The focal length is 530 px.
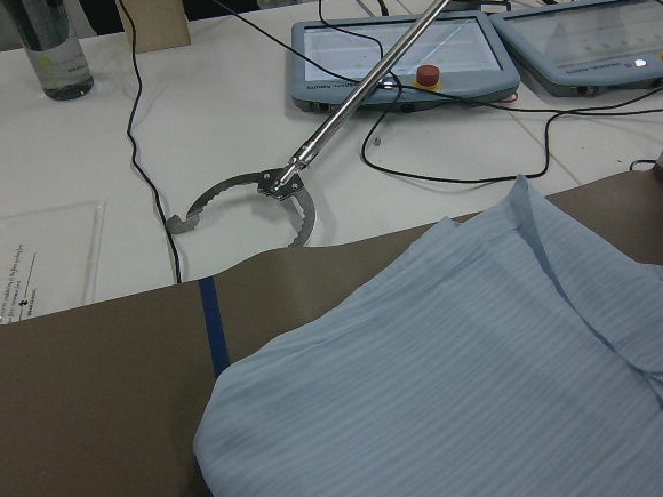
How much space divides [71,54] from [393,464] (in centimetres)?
69.7

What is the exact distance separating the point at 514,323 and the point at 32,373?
0.298 metres

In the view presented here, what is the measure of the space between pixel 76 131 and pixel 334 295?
0.505m

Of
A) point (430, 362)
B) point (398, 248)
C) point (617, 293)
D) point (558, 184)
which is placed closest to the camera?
point (430, 362)

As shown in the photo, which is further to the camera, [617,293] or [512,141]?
[512,141]

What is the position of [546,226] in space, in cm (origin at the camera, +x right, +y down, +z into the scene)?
(15.3, -1.5, 37.7)

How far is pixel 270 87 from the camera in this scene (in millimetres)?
752

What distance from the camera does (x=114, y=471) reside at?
0.276 meters

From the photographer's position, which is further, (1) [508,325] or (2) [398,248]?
(2) [398,248]

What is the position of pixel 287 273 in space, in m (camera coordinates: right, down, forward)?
(-0.030, 0.017, 0.363)

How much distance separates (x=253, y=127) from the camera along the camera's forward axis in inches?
26.91

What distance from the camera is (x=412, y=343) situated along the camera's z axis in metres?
0.326

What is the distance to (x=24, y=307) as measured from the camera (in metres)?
0.483

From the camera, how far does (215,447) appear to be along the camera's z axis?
26.5cm

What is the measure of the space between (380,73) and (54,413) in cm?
53.1

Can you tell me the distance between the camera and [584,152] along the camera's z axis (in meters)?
0.625

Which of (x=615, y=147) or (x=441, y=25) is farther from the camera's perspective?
(x=441, y=25)

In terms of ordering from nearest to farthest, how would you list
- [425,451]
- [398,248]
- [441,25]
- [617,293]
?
[425,451]
[617,293]
[398,248]
[441,25]

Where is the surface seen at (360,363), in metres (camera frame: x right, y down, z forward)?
(0.017, 0.069, 0.317)

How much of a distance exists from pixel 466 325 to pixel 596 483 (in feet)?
0.362

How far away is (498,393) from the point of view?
30.1 cm

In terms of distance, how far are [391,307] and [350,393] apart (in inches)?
2.66

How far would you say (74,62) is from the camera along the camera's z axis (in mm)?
728
